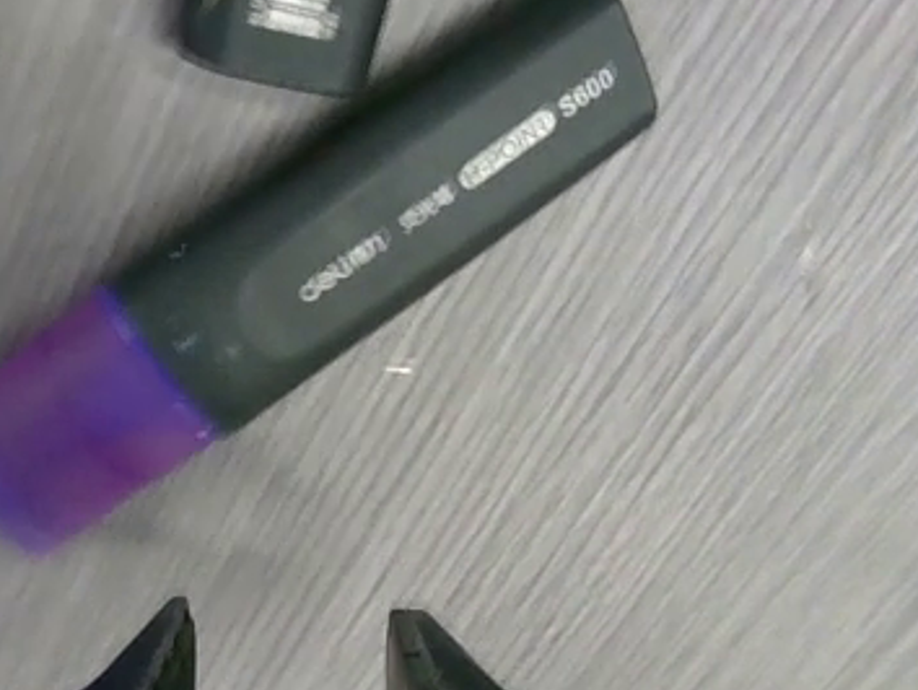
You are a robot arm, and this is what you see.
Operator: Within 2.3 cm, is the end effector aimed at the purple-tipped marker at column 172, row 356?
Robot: No
